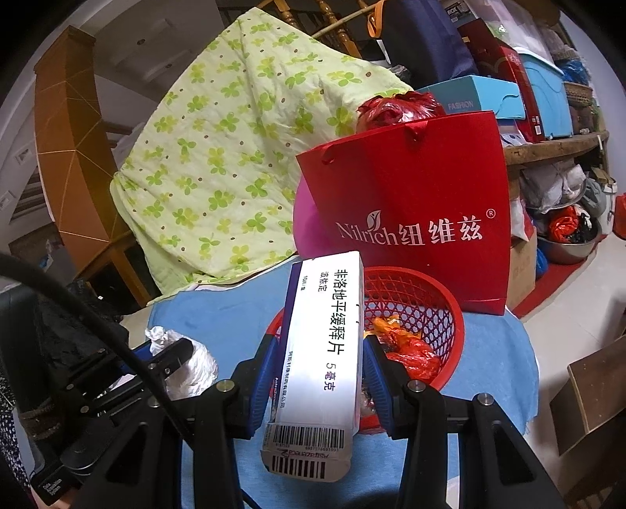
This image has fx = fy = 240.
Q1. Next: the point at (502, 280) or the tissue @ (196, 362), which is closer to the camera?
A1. The tissue @ (196, 362).

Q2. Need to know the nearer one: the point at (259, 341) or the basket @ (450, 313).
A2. The basket @ (450, 313).

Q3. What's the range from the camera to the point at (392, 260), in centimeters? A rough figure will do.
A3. About 38 cm.

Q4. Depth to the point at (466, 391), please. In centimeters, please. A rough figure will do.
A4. About 26 cm.

